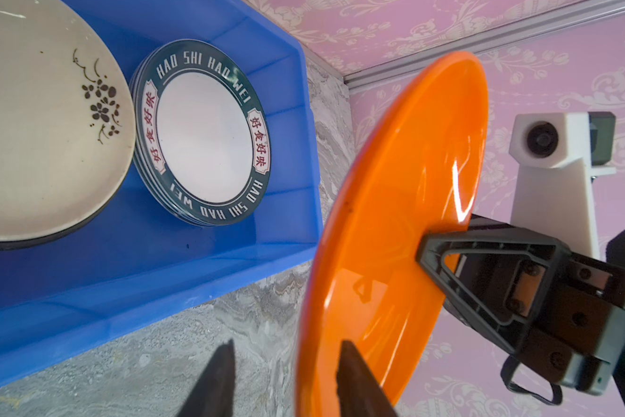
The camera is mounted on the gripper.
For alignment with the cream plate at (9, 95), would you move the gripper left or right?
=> left
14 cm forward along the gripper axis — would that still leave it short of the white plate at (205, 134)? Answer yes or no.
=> yes
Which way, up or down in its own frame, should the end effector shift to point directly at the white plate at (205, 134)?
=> down
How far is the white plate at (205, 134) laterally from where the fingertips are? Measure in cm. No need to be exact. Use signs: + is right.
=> -9
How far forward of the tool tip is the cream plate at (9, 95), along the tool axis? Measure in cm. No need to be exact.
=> 14
